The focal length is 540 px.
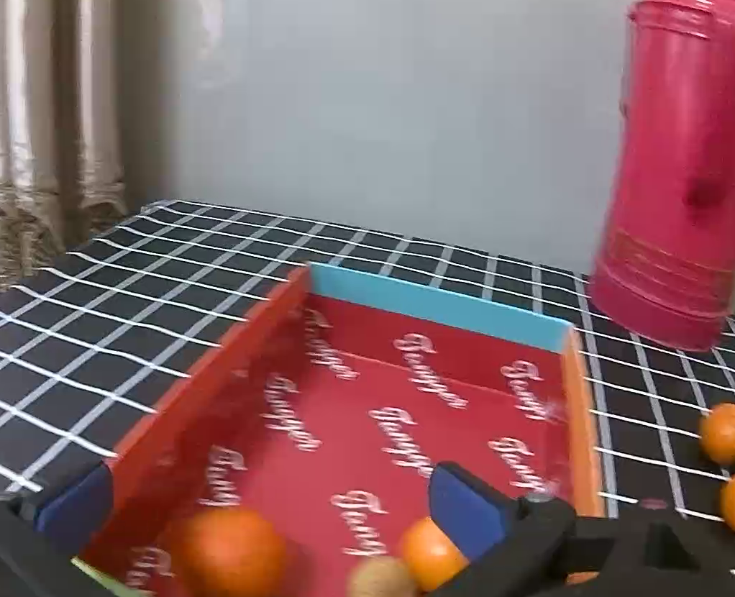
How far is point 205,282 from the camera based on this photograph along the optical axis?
42.0 centimetres

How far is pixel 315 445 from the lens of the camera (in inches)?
10.31

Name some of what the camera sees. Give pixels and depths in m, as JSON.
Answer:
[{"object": "longan", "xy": [382, 585], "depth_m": 0.168}, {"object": "red box", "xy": [215, 378], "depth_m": 0.226}]

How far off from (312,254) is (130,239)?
0.18 metres

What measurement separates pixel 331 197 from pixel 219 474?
16.56 inches

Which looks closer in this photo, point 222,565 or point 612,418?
point 222,565

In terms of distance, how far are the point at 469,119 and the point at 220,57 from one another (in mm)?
294

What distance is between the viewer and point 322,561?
198 mm

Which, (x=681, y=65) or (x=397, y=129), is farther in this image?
(x=397, y=129)

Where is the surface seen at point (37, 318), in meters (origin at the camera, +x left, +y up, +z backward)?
(0.240, -0.011, -0.337)

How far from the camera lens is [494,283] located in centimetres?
48.7

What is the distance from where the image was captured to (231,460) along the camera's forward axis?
0.24 meters

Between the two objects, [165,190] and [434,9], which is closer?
[434,9]

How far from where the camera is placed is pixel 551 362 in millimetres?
302

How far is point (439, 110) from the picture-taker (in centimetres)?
53.8

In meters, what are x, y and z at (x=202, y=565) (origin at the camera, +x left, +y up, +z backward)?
(0.055, -0.092, -0.161)

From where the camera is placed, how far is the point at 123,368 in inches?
11.74

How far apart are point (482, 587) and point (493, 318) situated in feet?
0.82
